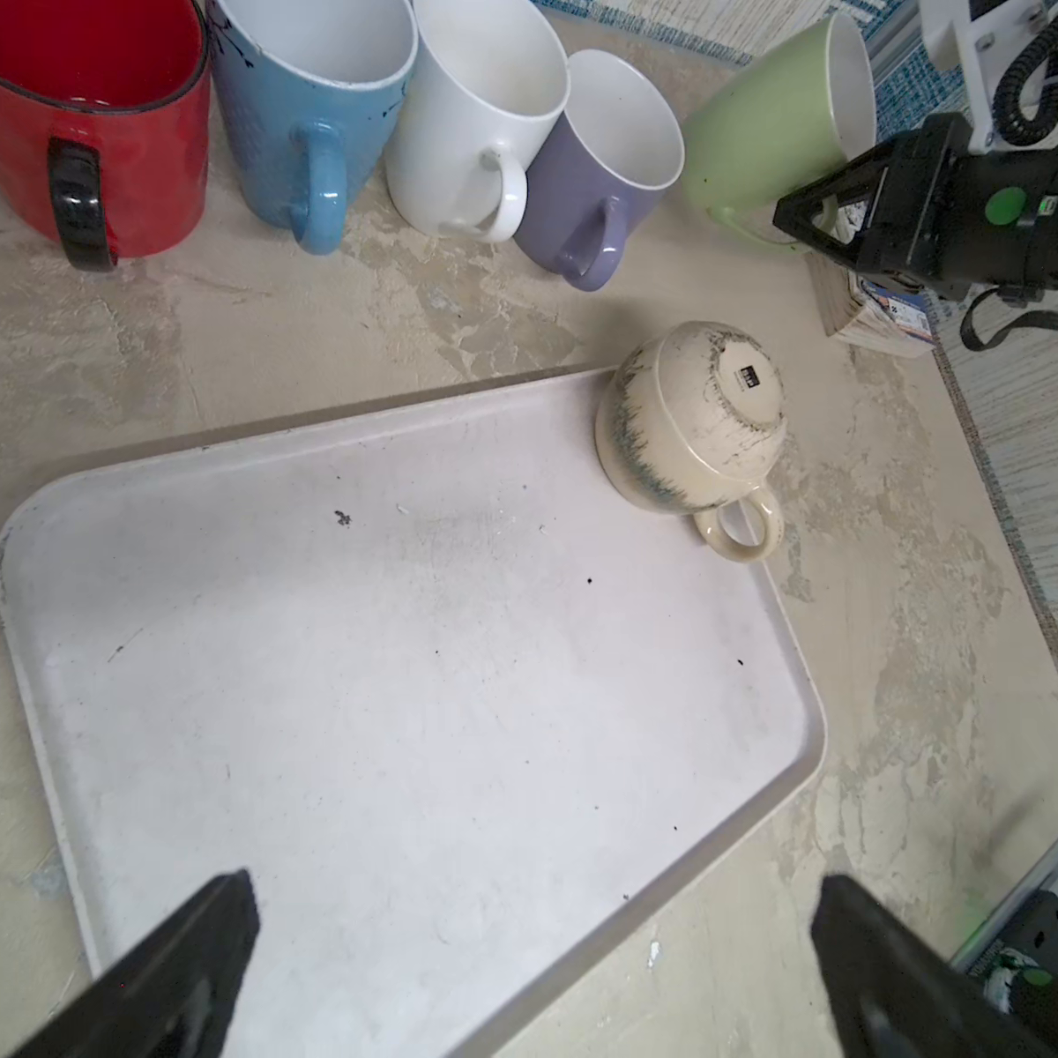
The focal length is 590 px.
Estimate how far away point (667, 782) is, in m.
0.330
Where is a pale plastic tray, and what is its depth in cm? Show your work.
Pixel: (401, 677)
Endpoints: (53, 813), (796, 648)
Span in pixels = sqrt((796 - 53)^2 + (813 - 648)^2) = 761 px
True span ≈ 39.2 cm
Depth = focal length * true span / span in pixels = 590 * 39.2 / 761 = 30.4 cm
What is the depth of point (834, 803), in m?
0.387
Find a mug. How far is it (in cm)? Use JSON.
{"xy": [624, 137], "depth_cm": 37.7}
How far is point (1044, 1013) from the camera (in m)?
0.359
